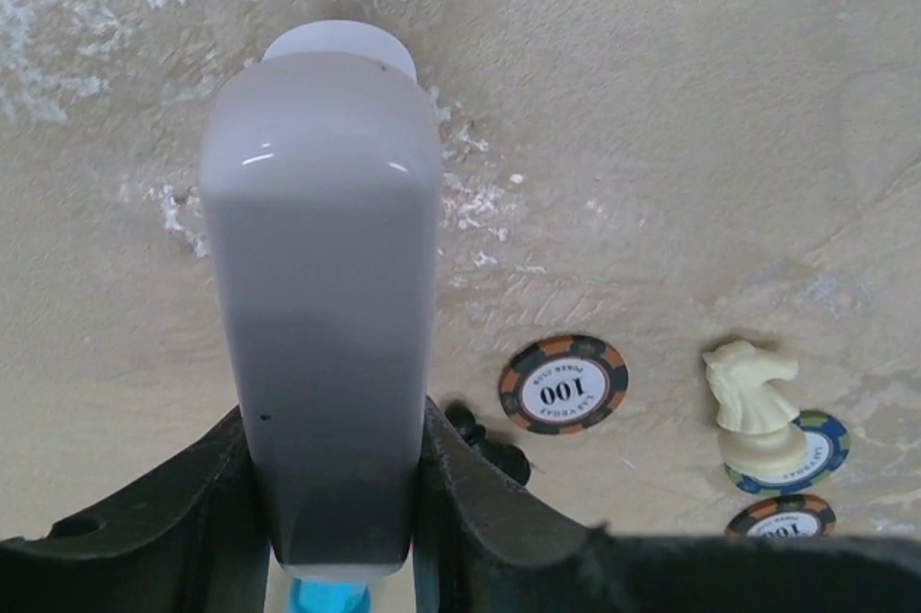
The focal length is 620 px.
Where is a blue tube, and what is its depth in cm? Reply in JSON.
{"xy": [328, 606], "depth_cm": 22.1}
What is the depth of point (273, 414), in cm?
9.5
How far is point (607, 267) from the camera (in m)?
0.17
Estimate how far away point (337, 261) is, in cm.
7.6
